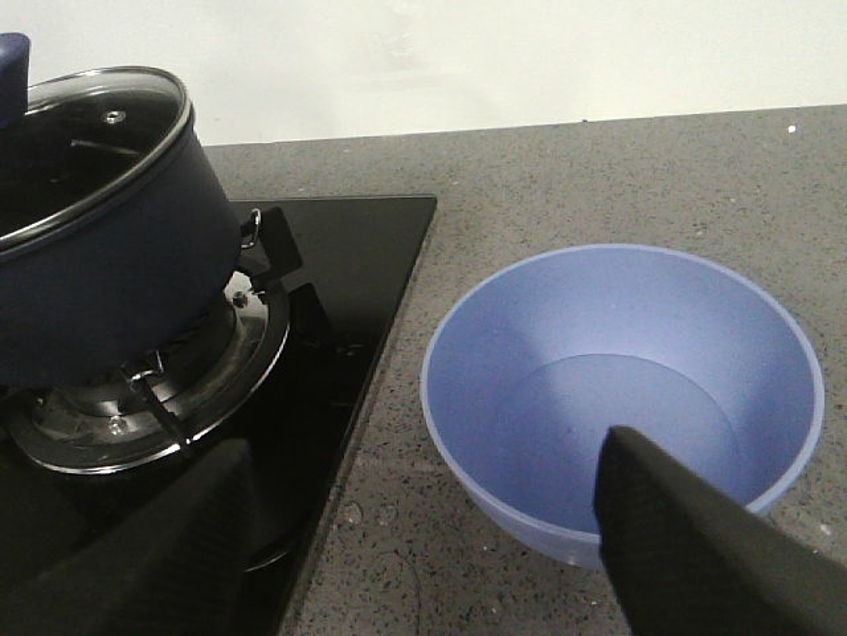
Along the gripper's forward direction, how far do the fingertips have left to the pot located at (x=122, y=232)?
a) 109 mm
b) 298 mm
c) 180 mm
c

does the purple knob fall within 500 mm of gripper tips
a) No
b) Yes
b

does the tool need to go right to center on the light blue bowl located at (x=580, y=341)
a) Yes
b) No
a

Must the jaws be moved left so they line up with the pot located at (x=122, y=232)?
a) Yes
b) No
a

